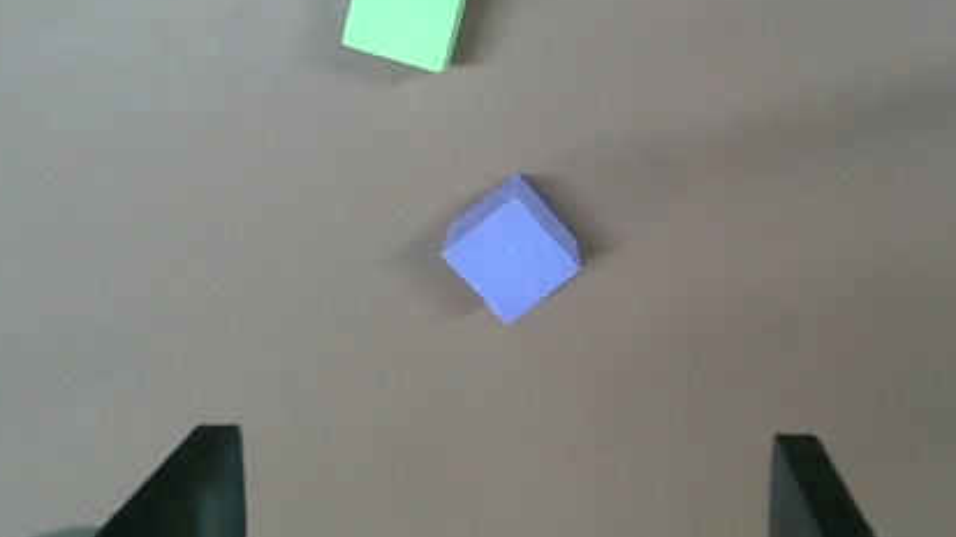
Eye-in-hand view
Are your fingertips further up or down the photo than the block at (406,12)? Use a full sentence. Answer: The fingertips are further down in the photo.
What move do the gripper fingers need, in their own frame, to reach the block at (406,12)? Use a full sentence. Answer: Along the gripper's own axes, the block at (406,12) is offset from the fingertips by 82 millimetres to the left, 104 millimetres up and 363 millimetres forward.
